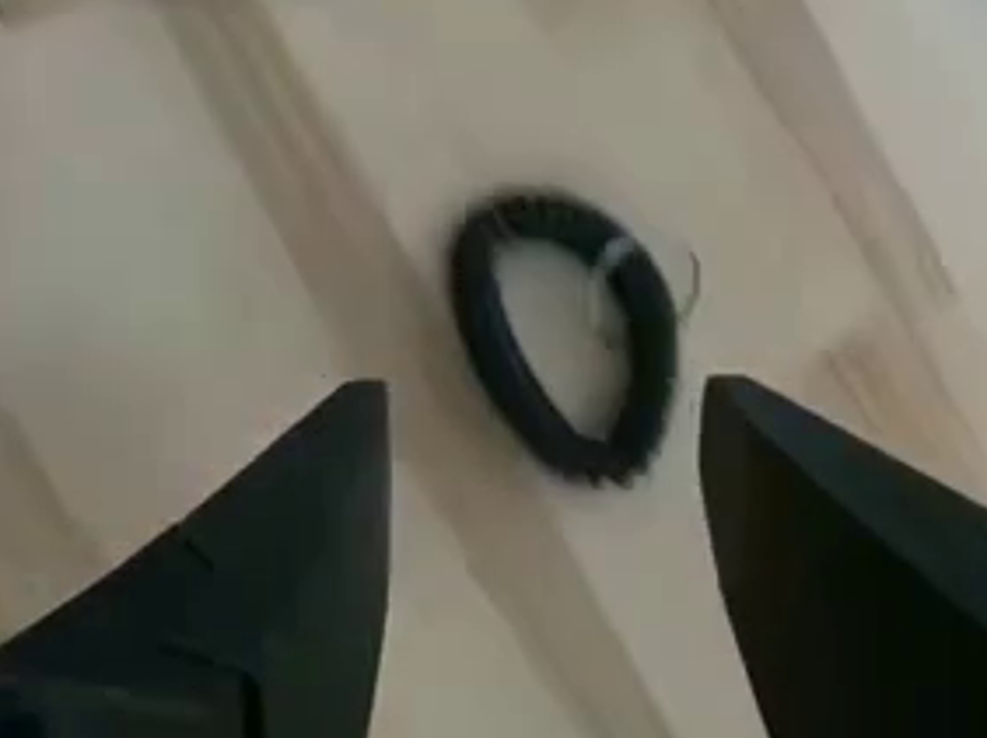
Prompt: How wide is the black spring keychain at (530, 215) from the gripper's point of view?
Response: 42 millimetres.

Prompt: How long would the black spring keychain at (530, 215) be if I held it up to a ruler?
Response: 59 millimetres.

Prompt: What distance separates the black spring keychain at (530, 215) from the camera?
Response: 217 millimetres.

